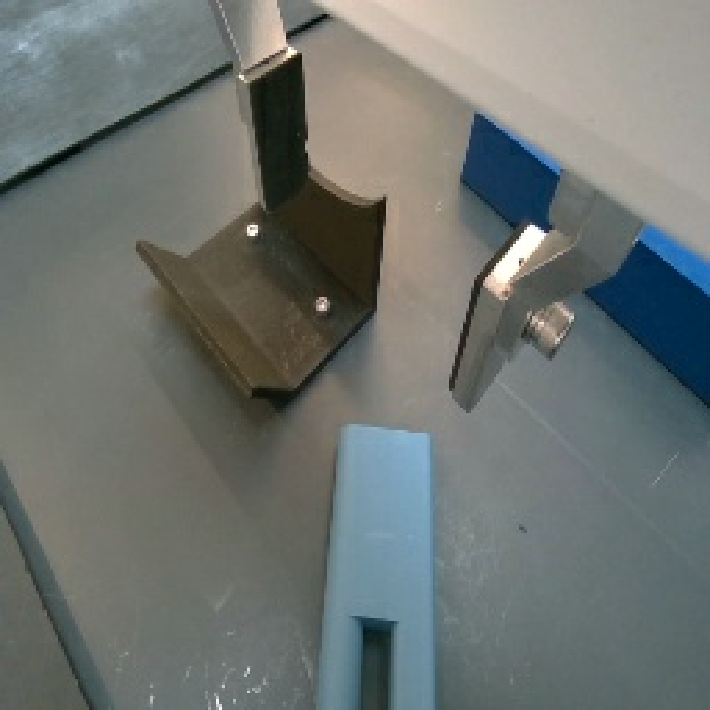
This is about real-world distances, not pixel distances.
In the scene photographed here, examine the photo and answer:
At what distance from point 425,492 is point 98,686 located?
0.172 metres

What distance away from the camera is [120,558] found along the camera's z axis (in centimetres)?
22.7

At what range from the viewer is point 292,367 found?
0.274 metres

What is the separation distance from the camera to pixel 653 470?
254 millimetres

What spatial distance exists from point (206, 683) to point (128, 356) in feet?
0.530

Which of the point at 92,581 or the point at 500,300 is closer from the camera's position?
the point at 500,300

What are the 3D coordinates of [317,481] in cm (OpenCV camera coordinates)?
(-1.7, 5.4, 24.8)

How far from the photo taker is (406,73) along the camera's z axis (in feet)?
1.462

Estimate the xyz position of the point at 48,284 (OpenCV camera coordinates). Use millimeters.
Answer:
(-216, -38, 310)

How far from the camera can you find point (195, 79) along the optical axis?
41.9 centimetres

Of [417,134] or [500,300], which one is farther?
[417,134]

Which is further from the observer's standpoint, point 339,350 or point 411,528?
point 339,350

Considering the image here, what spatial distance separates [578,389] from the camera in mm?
279

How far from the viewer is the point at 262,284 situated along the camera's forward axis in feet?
0.998

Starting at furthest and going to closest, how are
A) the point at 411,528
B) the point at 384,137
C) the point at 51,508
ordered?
the point at 384,137 > the point at 51,508 > the point at 411,528

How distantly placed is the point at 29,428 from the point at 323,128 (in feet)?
0.957

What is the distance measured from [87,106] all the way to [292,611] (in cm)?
36.4

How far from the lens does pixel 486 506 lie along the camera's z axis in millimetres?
243

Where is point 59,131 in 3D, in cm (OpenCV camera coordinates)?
(-24.6, -14.3, 36.6)

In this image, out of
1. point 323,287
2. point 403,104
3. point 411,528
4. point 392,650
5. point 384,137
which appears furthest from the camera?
point 403,104

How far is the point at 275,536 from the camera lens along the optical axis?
0.767 ft

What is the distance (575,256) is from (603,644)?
190 mm
